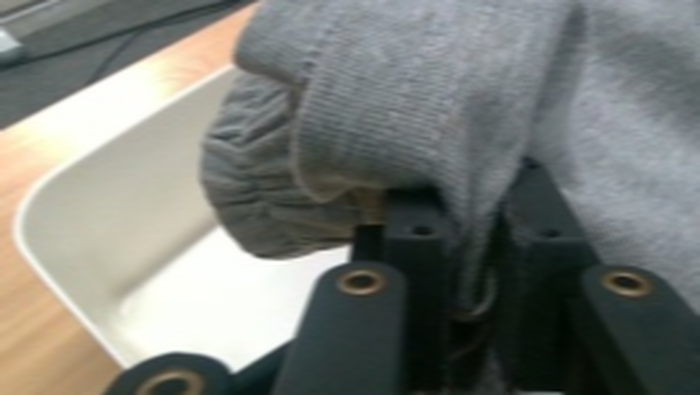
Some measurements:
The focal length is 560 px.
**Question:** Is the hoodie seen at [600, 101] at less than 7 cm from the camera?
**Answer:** nope

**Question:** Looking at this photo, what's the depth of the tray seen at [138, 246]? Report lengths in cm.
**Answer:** 34.2

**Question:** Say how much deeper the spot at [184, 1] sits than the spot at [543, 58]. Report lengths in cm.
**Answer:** 159.3

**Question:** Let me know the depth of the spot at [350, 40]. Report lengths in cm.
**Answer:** 9.8

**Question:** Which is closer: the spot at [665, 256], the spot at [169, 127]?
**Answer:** spot at [665, 256]

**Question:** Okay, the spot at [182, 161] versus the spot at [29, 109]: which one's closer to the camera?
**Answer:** spot at [182, 161]

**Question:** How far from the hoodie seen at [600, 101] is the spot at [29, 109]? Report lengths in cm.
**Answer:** 150.9

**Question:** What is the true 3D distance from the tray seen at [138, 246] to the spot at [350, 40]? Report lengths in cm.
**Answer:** 27.8

